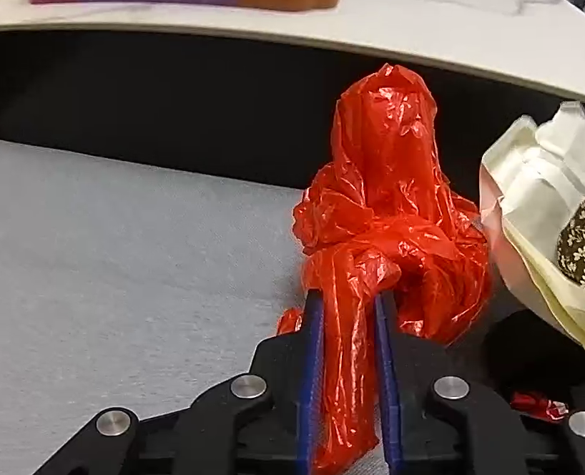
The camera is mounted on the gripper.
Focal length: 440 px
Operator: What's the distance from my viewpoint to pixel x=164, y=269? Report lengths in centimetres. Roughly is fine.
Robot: 23 centimetres
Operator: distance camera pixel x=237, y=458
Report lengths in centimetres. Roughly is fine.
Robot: 7 centimetres
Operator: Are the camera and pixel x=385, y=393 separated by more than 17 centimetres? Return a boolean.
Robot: false
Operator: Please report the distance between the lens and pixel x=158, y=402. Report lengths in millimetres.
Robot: 178 millimetres
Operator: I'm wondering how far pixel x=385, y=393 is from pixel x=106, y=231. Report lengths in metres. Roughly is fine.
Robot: 0.21 metres
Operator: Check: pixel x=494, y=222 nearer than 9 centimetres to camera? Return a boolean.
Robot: false
